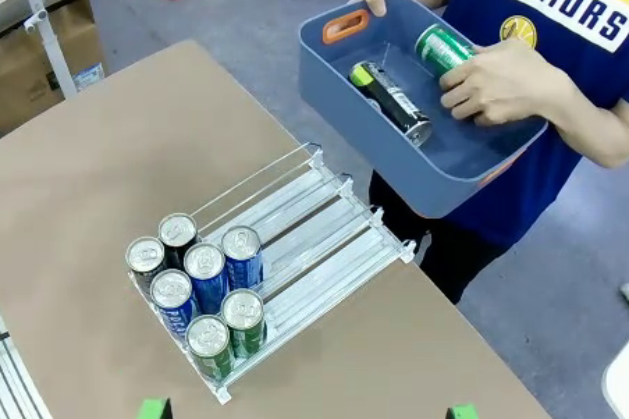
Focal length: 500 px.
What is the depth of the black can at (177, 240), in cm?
67.6
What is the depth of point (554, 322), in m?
1.763
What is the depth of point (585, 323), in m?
1.772
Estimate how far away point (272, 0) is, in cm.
234.5
